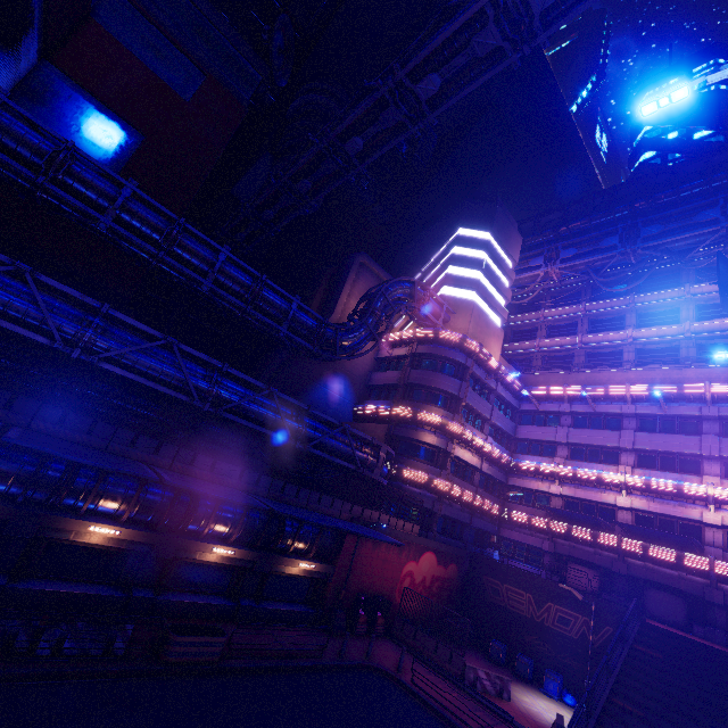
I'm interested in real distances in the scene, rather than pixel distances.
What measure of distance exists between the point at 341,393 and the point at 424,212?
42.9 metres

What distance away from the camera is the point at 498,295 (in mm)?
39094

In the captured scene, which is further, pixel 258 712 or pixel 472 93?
pixel 472 93

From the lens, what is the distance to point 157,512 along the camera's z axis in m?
15.8

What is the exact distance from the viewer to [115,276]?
25.2m

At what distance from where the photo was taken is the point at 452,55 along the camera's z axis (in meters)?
14.8

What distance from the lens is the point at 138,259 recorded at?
19.0 metres

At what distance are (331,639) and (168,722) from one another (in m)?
10.7

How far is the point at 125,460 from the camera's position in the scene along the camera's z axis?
1319 cm

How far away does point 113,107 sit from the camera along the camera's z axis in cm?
2575

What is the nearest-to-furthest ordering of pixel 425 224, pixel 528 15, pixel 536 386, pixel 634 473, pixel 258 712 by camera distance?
pixel 258 712 → pixel 528 15 → pixel 634 473 → pixel 536 386 → pixel 425 224

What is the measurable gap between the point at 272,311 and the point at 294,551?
14067 mm

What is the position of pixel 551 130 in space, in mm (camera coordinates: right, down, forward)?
(32049, -40036, 62344)

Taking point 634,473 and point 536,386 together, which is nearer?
point 634,473

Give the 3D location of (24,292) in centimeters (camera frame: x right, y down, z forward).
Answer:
(-1208, -253, 1295)

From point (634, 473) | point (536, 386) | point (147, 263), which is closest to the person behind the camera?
point (147, 263)

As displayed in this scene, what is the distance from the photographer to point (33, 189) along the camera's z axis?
1593cm

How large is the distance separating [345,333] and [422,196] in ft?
151

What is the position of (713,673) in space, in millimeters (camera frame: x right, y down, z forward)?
(17297, 15328, 18000)

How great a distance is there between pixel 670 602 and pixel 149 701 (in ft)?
101

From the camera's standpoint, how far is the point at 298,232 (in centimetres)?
5784

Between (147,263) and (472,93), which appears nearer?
(147,263)

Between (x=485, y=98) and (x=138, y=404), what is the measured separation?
6847 cm
